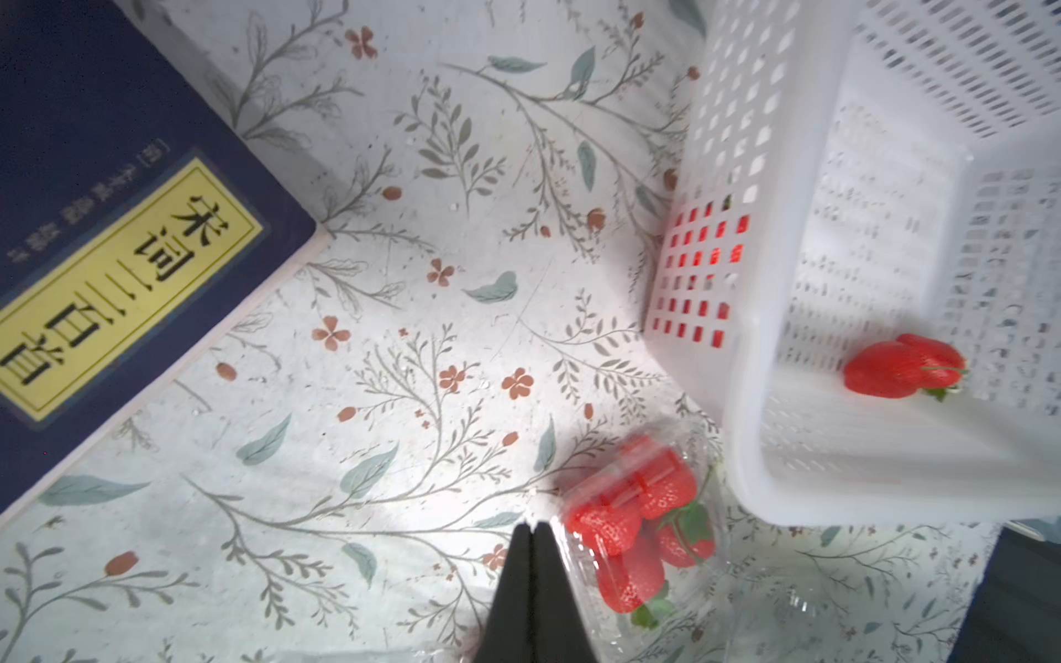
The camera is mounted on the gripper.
**Question:** Give me the width of the strawberry at (631, 578), please. Report lengths in metres.
**Answer:** Approx. 0.037 m

**Question:** Determine the distance from the strawberry at (631, 578) to the white basket at (871, 162). Report lengths in metres.
**Answer:** Approx. 0.312 m

**Question:** Which lies at the greater depth: the strawberry at (631, 578) or the white basket at (871, 162)?
**Answer:** The white basket

